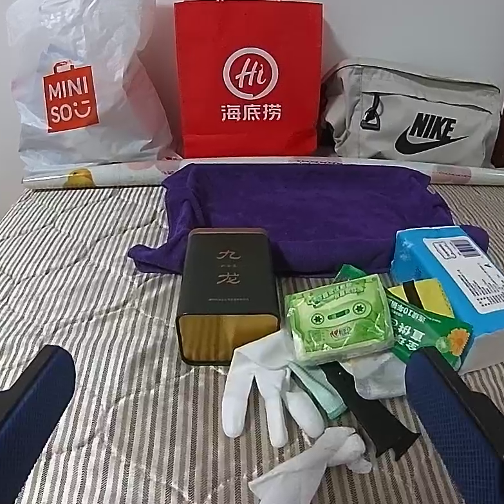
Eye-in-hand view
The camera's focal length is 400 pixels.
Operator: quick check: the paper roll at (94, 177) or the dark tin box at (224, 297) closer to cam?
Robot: The dark tin box is closest.
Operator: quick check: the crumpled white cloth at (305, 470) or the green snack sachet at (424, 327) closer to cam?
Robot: The crumpled white cloth is closest.
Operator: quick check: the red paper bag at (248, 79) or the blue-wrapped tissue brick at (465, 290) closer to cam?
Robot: The blue-wrapped tissue brick is closest.
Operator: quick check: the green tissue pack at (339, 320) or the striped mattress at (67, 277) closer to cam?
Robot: The green tissue pack is closest.
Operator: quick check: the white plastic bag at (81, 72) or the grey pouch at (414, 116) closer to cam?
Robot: The white plastic bag is closest.
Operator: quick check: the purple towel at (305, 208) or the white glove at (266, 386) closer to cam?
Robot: The white glove is closest.
